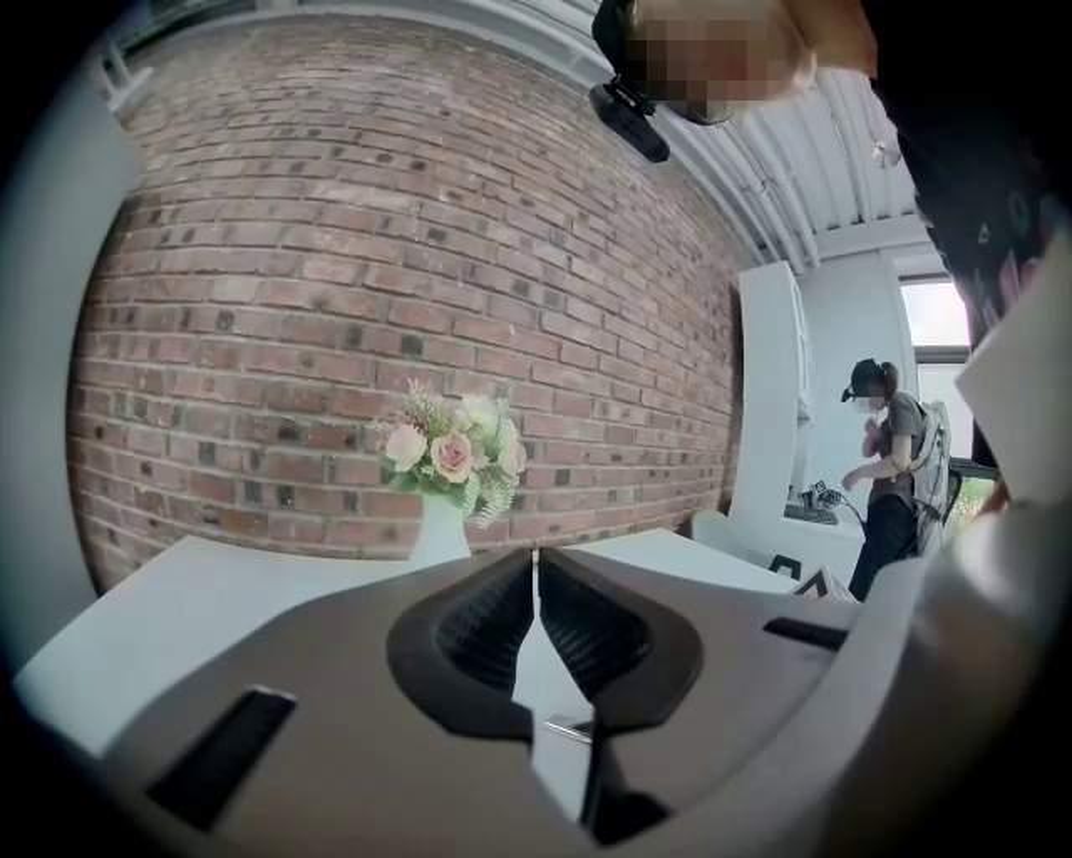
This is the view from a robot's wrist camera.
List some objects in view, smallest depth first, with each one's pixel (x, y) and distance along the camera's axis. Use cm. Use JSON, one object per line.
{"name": "pink flower bouquet", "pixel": [471, 454], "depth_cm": 25.5}
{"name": "white flower vase", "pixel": [441, 538], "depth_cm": 28.0}
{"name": "white chair", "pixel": [711, 528], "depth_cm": 82.9}

